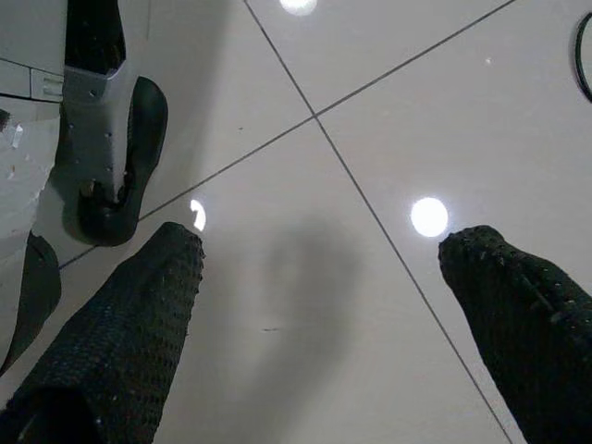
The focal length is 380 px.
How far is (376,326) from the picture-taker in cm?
53.2

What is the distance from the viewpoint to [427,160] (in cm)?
54.9

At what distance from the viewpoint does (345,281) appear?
0.533m

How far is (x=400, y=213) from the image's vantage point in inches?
21.45

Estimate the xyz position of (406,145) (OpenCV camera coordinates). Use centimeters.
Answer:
(16.6, -10.9, 54.5)

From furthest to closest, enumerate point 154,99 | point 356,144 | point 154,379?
point 356,144
point 154,99
point 154,379

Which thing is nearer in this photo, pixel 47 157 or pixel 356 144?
pixel 47 157

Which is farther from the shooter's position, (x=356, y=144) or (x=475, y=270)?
(x=356, y=144)

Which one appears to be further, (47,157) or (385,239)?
(385,239)

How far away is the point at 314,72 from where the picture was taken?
530 millimetres

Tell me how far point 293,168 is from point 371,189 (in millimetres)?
116

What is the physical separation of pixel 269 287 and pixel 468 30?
0.479m

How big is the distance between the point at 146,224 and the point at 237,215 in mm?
120

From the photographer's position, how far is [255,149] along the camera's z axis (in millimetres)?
524

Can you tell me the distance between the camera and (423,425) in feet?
1.744

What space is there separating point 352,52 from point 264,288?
358 millimetres

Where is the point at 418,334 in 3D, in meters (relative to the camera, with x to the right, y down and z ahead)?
(0.180, 0.163, 0.536)

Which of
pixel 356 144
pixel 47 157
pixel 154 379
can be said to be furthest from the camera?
pixel 356 144

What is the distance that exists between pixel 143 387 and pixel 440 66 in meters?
0.601

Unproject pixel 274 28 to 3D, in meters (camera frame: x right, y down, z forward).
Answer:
(-0.025, -0.268, 0.522)

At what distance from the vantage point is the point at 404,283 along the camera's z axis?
54.2 cm

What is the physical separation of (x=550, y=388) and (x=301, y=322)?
0.471 metres

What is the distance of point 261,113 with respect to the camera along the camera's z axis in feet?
1.718
